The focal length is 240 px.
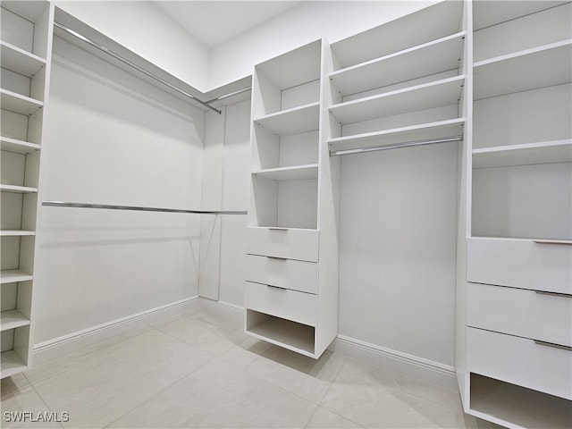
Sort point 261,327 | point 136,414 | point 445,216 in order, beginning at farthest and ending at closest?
point 261,327 > point 445,216 > point 136,414

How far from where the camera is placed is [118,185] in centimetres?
196

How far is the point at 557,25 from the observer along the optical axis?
1.23m

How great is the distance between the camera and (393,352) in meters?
1.59

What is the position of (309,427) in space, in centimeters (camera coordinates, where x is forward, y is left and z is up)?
(114, -11, -99)

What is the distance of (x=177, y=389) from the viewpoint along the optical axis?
1364 millimetres

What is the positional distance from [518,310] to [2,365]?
249 centimetres

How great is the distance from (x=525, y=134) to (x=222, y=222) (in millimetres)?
2280

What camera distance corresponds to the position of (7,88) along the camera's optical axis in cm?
142

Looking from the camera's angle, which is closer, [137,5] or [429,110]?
[429,110]

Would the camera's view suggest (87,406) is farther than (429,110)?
No

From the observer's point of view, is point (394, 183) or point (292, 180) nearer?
point (394, 183)

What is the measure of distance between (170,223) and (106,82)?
1228 millimetres

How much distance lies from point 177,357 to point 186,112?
2.18m

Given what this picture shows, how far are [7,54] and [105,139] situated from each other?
666 millimetres

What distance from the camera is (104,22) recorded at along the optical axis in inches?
65.7

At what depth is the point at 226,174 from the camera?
2457mm

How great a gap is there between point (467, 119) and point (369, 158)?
2.06 ft

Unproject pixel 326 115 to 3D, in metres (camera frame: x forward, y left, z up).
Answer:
(1.58, -0.26, 0.64)

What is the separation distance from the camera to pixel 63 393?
4.24ft

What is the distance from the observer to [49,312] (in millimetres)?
1612

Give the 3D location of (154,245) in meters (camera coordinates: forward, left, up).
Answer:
(2.21, 1.19, -0.28)

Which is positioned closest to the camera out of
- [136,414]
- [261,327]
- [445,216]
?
[136,414]
